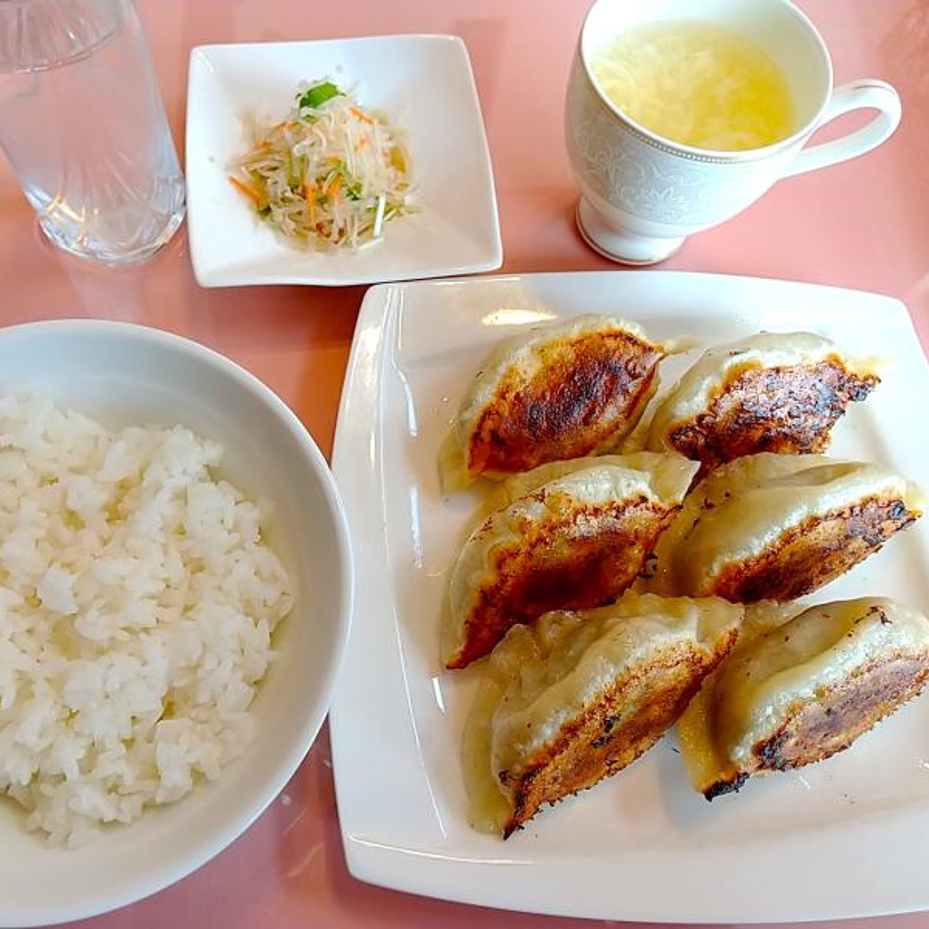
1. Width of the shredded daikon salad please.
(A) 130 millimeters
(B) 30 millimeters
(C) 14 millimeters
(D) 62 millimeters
D
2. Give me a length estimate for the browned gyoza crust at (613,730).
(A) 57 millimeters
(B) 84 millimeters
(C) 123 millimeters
B
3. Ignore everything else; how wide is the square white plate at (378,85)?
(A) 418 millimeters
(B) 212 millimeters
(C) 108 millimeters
C
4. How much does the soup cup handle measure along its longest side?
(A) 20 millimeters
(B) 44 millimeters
B
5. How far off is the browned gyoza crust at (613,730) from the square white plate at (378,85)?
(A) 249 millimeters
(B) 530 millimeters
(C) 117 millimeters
A
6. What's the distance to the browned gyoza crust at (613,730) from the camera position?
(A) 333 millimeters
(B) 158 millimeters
A
